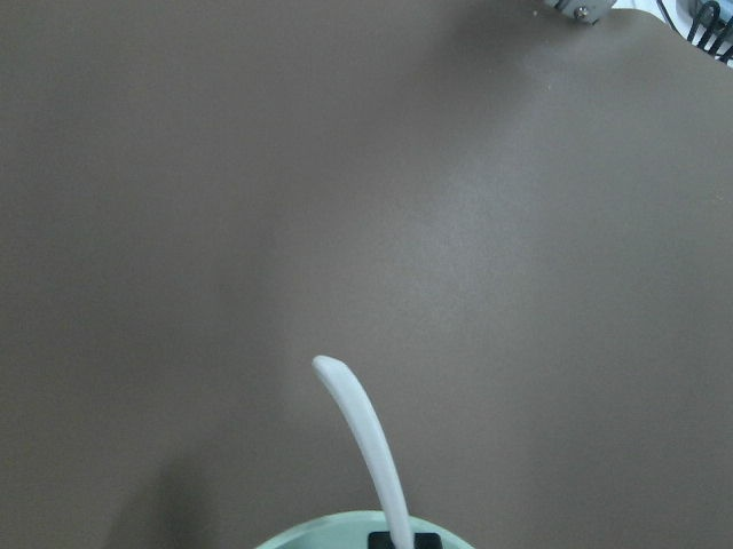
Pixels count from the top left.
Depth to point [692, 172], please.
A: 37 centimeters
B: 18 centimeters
A
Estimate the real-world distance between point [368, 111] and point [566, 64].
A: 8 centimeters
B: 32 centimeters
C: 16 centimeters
C
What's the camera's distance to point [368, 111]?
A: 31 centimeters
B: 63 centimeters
A
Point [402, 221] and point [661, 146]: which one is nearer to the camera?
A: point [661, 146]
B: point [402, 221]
B
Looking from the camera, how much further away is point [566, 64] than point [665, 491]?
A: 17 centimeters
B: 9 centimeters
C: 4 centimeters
B
